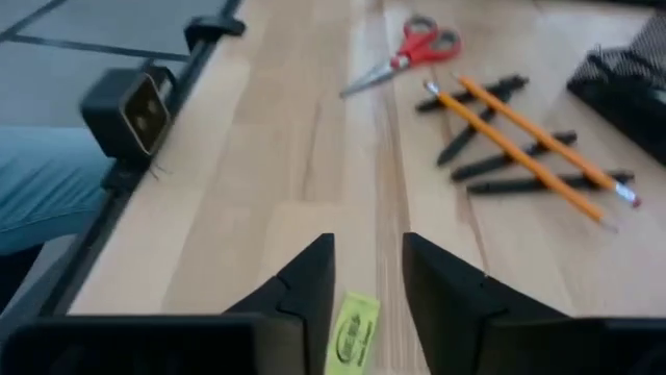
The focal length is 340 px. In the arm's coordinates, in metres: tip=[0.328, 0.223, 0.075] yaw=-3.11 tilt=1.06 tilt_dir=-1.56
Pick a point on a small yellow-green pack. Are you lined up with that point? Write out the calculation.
Small yellow-green pack: at (350, 340)
Going straight down, the gripper lands at: (347, 333)
Offset right in the picture ~ 0.001 m
Offset up in the picture ~ -0.003 m
Picture right, in the arm's axes = (cos(yaw), sin(yaw)) = (cos(-3.11), sin(-3.11)) = (-1.000, -0.032)
Picture up, in the arm's axes = (-sin(yaw), cos(yaw)) = (0.032, -1.000)
Move = offset right * picture right + offset up * picture up = 0.001 * (-1.000, -0.032) + (-0.003) * (0.032, -1.000) = (-0.001, 0.003) m
Goal = tip + move = (0.328, 0.223) + (-0.001, 0.003) = (0.327, 0.226) m
Length of the move = sqrt((-0.001)**2 + 0.003**2) = 0.003 m
Lined up (within 0.02 m)? 0.003 < 0.02, so yes
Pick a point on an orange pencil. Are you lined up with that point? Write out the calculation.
Orange pencil: at (590, 170)
Going straight down, the gripper lands at: (347, 333)
Offset right in the picture ~ 0.187 m
Offset up in the picture ~ 0.120 m
Picture right, in the arm's axes = (cos(yaw), sin(yaw)) = (cos(-3.11), sin(-3.11)) = (-1.000, -0.032)
Picture up, in the arm's axes = (-sin(yaw), cos(yaw)) = (0.032, -1.000)
Move = offset right * picture right + offset up * picture up = 0.187 * (-1.000, -0.032) + 0.120 * (0.032, -1.000) = (-0.183, -0.126) m
Goal = tip + move = (0.328, 0.223) + (-0.183, -0.126) = (0.145, 0.097) m
Length of the move = sqrt((-0.183)**2 + (-0.126)**2) = 0.222 m
Lined up (within 0.02 m)? 0.222 >= 0.02, so no
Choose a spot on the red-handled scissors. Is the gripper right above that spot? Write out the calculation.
Red-handled scissors: at (431, 46)
Going straight down, the gripper lands at: (347, 333)
Offset right in the picture ~ 0.098 m
Offset up in the picture ~ 0.307 m
Picture right, in the arm's axes = (cos(yaw), sin(yaw)) = (cos(-3.11), sin(-3.11)) = (-1.000, -0.032)
Picture up, in the arm's axes = (-sin(yaw), cos(yaw)) = (0.032, -1.000)
Move = offset right * picture right + offset up * picture up = 0.098 * (-1.000, -0.032) + 0.307 * (0.032, -1.000) = (-0.088, -0.310) m
Goal = tip + move = (0.328, 0.223) + (-0.088, -0.310) = (0.240, -0.087) m
Length of the move = sqrt((-0.088)**2 + (-0.310)**2) = 0.322 m
Lined up (within 0.02 m)? 0.322 >= 0.02, so no
